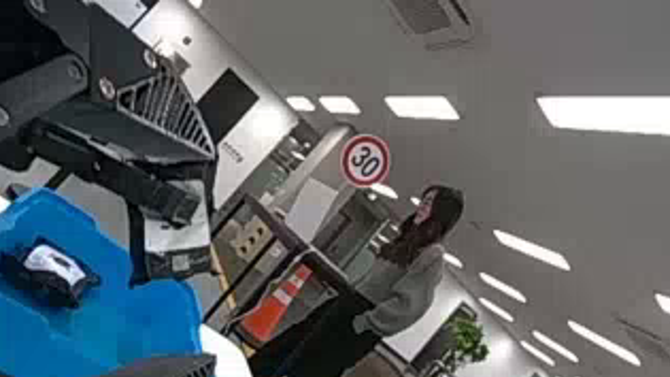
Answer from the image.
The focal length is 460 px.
- Would the black package at (43, 271) go between two walls 10 cm apart? Return a boolean.
- true
- Depth of the black package at (43, 271) from the viewer?
- roughly 49 cm
